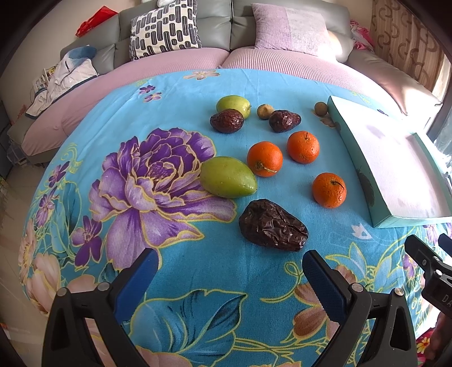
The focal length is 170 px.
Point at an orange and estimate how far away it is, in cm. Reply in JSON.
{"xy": [264, 159], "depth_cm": 15.8}
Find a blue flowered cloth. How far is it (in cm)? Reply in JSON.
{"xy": [120, 190], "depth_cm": 16.6}
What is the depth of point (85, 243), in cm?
13.4
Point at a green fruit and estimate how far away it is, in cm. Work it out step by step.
Position in the image: (225, 176)
Opposite edges: (200, 174), (256, 180)
Size in the image = √((256 - 200)² + (180 - 174)²) = 56 px
Physical size ≈ 4.9 cm
Distance from the camera = focal length · physical size / size in the image = 170 · 4.9 / 56 = 14.9 cm
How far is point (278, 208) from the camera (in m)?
0.129
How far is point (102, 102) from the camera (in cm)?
30.1
